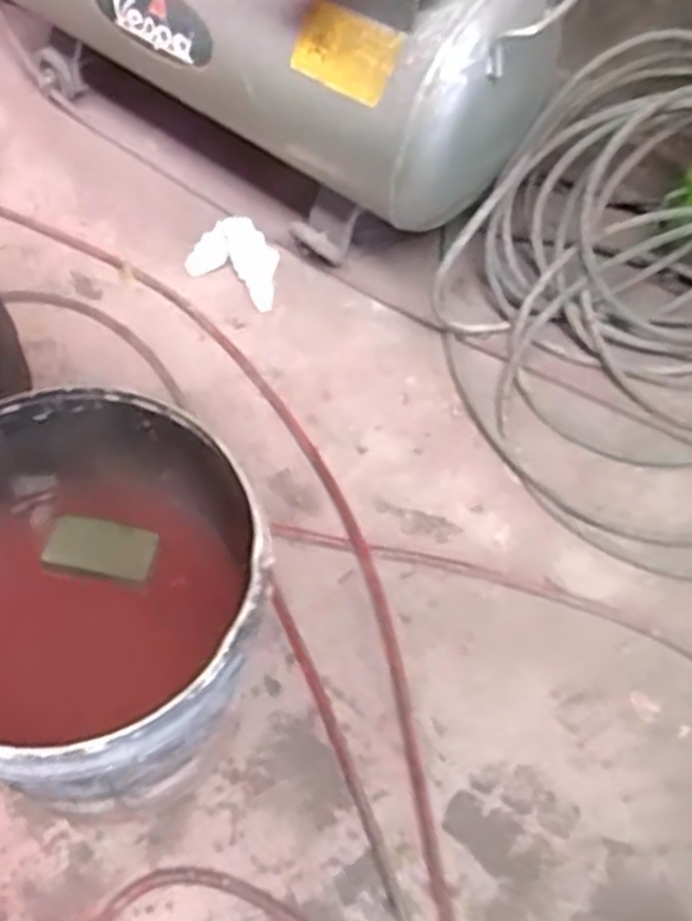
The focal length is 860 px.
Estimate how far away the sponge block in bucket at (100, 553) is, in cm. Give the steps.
Edge pixels: (46, 538), (156, 559)
Actual size ≈ 10.1 cm
Size in the image = √((156 − 46)² + (559 − 538)²) = 112 px
Depth = focal length × actual size / size in the image = 860 × 10.1 / 112 = 77.6 cm
